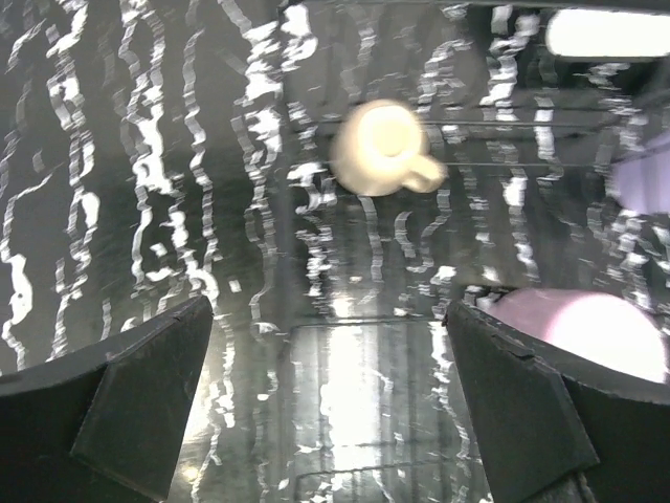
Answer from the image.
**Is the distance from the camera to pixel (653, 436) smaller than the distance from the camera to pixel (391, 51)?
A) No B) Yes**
B) Yes

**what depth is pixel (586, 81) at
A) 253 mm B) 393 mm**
B) 393 mm

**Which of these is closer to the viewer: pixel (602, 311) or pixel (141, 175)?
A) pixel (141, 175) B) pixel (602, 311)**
B) pixel (602, 311)

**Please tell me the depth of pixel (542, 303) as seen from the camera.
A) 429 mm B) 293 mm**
B) 293 mm

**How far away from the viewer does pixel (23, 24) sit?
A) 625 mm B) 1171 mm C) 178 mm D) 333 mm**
D) 333 mm

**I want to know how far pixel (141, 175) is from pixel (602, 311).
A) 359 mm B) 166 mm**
A) 359 mm

